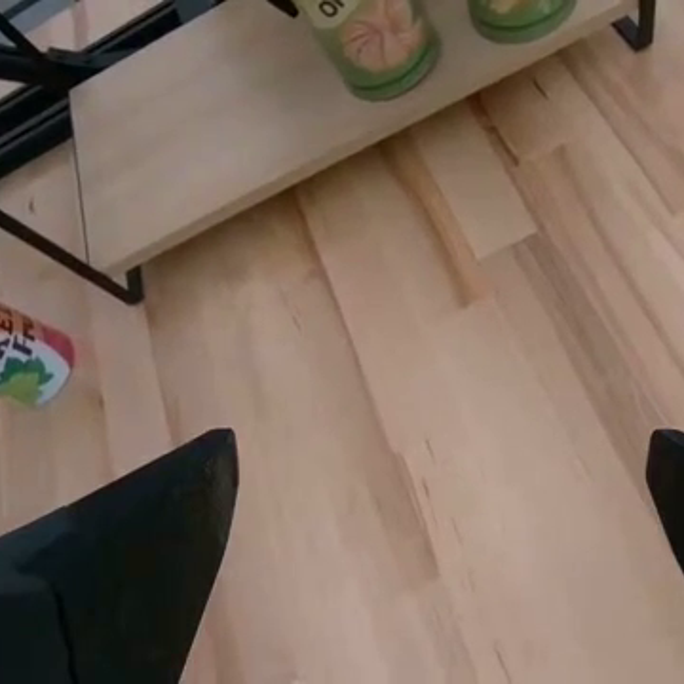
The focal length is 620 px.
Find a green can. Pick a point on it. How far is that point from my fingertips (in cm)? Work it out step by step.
Where the fingertips would meet: pixel (453, 452), depth: about 10.9 cm
Green can: pixel (375, 35), depth: about 37.4 cm
Forward = object depth - fingertip depth = 37.4 - 10.9 = 26.5 cm
Right of the fingertips: about -2.2 cm
Down from the fingertips: about -20.8 cm
Distance = sqrt(forward^2 + right^2 + down^2) = sqrt(26.5^2 + (-2.2)^2 + (-20.8)^2) = 33.8 cm
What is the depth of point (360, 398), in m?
0.378
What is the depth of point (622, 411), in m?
0.329
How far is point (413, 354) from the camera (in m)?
0.378
